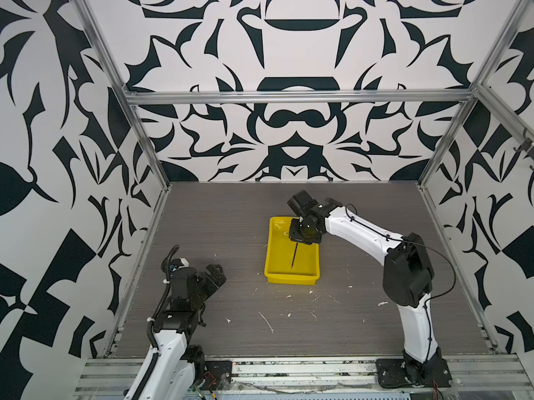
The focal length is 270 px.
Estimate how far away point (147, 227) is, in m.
1.143
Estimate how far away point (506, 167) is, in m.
0.823
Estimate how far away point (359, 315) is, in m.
0.861
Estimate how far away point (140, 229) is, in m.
1.081
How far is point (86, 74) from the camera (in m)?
0.802
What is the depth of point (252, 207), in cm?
127.7
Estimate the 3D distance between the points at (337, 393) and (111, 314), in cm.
74.5
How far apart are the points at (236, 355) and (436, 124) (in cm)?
109.0
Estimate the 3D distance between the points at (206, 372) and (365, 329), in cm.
48.1
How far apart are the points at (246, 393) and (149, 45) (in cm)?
105.1
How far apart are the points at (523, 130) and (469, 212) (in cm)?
36.9
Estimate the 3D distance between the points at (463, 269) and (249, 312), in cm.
80.2
